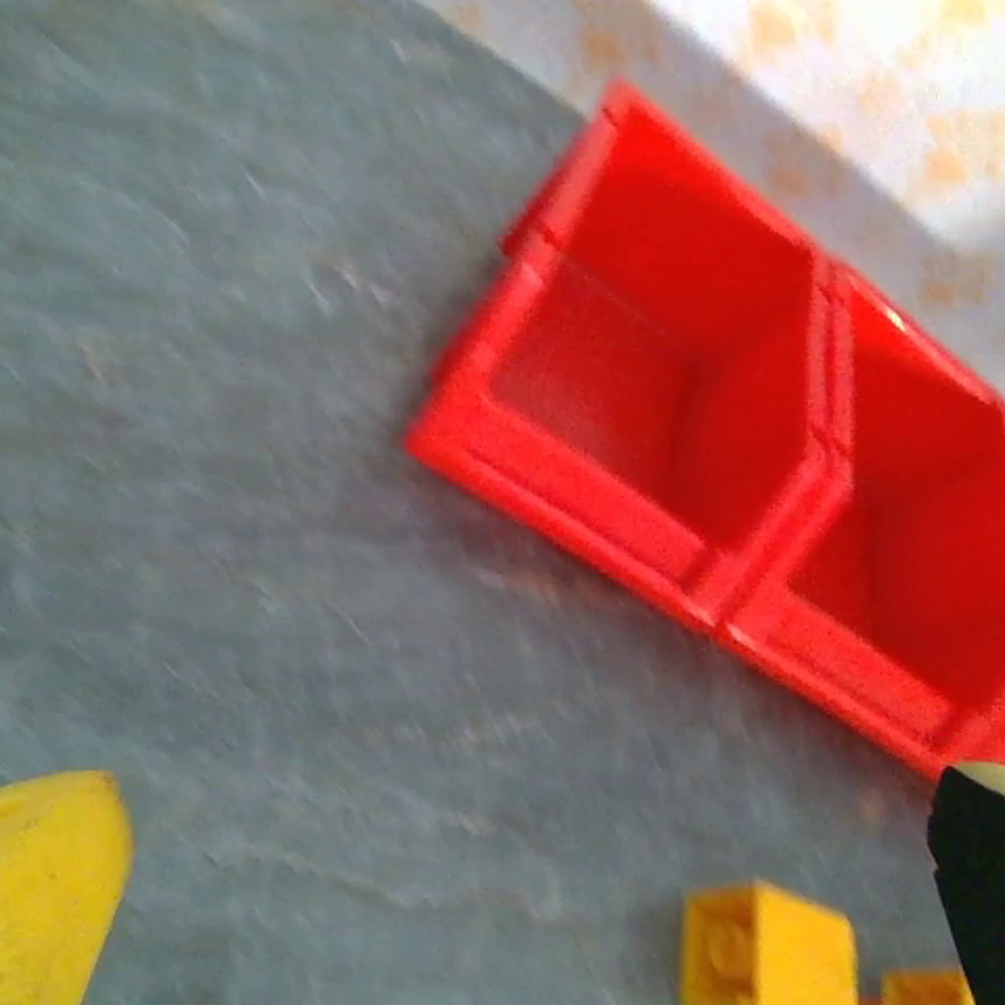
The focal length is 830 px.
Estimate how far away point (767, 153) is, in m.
0.505
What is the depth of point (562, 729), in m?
0.266
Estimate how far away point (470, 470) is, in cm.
25.4
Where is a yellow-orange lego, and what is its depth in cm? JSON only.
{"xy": [758, 943], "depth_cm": 22.9}
